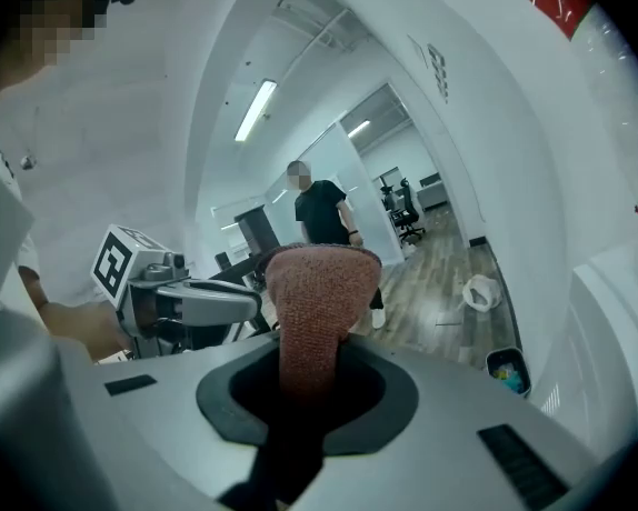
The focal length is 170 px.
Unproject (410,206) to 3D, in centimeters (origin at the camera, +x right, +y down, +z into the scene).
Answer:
(176.2, -93.0, 291.6)

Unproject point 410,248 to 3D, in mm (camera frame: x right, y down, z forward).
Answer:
(1505, -110, 2567)

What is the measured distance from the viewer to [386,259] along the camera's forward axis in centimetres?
253.9

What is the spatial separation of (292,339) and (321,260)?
0.043 m

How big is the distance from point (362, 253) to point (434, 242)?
2.977m

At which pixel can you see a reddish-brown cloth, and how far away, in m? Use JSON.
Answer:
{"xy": [311, 308], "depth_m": 0.080}

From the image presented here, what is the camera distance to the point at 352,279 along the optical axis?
86mm

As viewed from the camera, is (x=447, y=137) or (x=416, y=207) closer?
(x=447, y=137)

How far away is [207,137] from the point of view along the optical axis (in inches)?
42.10

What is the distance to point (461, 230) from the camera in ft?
5.708

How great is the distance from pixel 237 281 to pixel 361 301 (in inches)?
31.44

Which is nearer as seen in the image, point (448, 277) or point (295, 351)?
point (295, 351)

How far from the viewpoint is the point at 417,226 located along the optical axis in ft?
10.641

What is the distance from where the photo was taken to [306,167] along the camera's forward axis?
1.292m

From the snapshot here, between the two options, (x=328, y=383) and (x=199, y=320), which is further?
(x=199, y=320)

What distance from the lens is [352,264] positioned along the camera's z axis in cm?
8.8

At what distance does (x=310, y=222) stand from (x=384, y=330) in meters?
1.123

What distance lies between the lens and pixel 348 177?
2271mm
